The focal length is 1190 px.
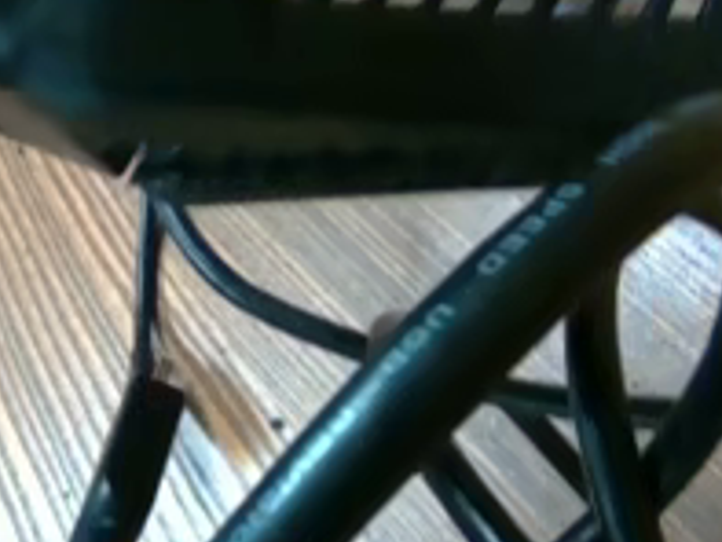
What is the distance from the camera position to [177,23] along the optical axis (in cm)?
10.2

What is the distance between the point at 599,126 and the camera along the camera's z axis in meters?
0.12

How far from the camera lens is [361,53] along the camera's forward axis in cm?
11.1

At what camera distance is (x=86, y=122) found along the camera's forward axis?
0.10 meters

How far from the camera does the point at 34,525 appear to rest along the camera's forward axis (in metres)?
0.38

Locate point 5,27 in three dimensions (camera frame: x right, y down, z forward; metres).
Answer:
(-0.030, -0.021, 0.099)

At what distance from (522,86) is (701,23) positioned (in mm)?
20

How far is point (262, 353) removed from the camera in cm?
34.6

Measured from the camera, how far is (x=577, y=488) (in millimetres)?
283

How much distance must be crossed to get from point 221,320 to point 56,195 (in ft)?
0.33

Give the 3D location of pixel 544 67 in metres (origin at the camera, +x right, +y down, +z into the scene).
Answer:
(0.016, -0.019, 0.120)

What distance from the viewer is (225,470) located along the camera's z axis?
0.34 metres

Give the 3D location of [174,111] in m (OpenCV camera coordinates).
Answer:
(-0.016, -0.014, 0.104)

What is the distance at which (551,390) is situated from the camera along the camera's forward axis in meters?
0.29
